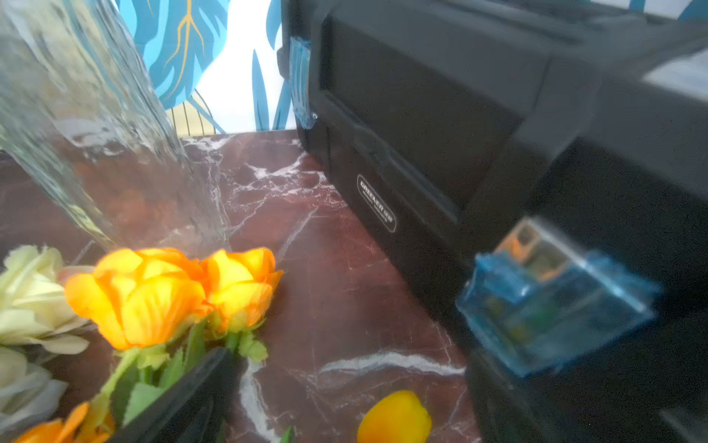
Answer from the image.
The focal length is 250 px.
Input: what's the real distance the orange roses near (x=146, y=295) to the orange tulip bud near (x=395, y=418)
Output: Approx. 16.5 centimetres.
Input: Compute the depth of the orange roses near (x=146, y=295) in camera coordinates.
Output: Approx. 14.9 centimetres.
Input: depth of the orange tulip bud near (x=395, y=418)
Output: Approx. 15.2 centimetres.
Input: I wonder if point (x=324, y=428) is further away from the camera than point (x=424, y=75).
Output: Yes.
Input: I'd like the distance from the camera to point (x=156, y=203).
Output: Approx. 16.6 centimetres.
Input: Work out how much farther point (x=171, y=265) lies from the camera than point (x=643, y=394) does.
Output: Approx. 7.7 centimetres.
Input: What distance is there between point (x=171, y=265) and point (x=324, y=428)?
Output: Approx. 14.5 centimetres.
